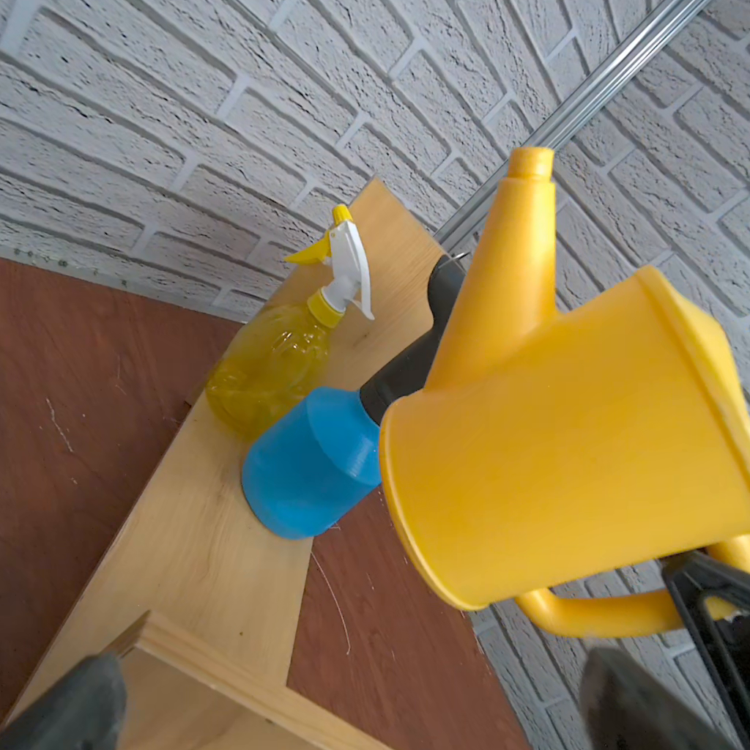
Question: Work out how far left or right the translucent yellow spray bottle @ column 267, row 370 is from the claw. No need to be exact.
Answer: Left by 8 centimeters

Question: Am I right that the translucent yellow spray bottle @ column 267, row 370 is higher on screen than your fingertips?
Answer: Yes

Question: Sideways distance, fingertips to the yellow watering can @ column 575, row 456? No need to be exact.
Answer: Right by 7 centimeters

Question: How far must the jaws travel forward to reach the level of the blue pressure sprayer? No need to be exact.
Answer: 25 centimeters

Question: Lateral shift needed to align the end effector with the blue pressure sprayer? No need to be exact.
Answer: Left by 3 centimeters

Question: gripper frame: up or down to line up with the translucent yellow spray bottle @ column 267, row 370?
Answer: Down

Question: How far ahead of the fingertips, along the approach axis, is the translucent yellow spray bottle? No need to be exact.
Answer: 33 centimeters

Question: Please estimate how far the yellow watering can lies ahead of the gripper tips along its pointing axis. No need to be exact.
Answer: 7 centimeters

